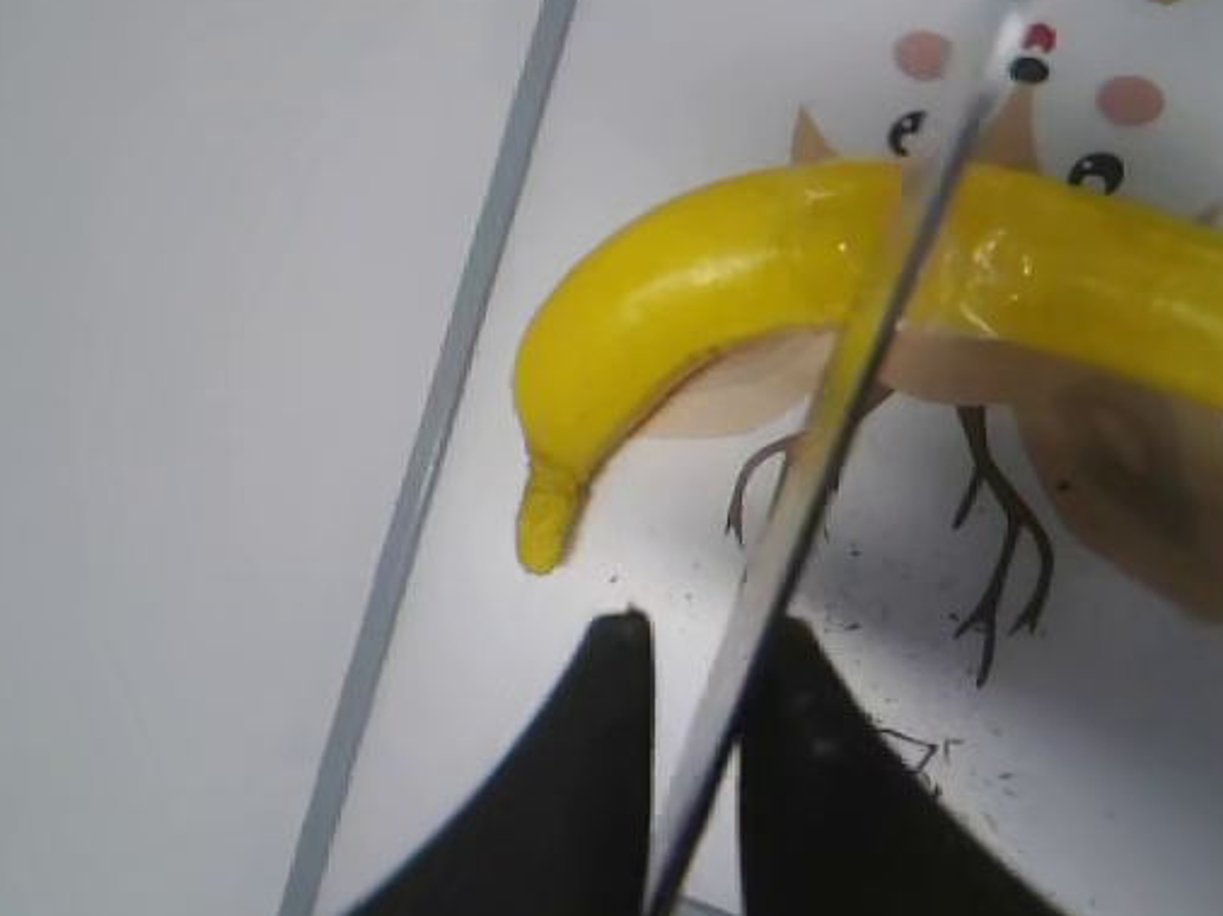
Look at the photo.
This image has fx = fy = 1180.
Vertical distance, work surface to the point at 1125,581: 0.0 cm
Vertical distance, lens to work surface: 26.0 cm
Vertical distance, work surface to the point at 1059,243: 3.2 cm
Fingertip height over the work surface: 14.1 cm
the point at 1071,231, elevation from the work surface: 3.2 cm
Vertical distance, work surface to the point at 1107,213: 3.0 cm
